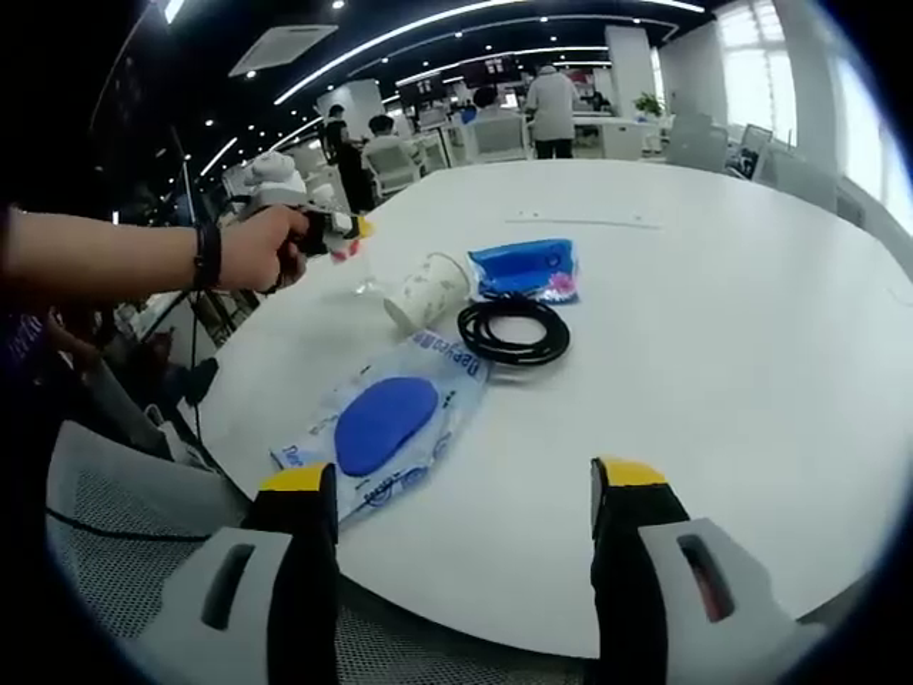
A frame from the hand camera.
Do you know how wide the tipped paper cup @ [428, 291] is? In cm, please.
6.2 centimetres
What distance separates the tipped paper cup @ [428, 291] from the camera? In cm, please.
31.8 centimetres
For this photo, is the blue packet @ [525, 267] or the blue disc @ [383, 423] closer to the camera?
the blue disc
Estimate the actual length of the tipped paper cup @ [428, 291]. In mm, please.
98 millimetres
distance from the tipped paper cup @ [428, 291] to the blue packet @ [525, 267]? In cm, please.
12.4 centimetres
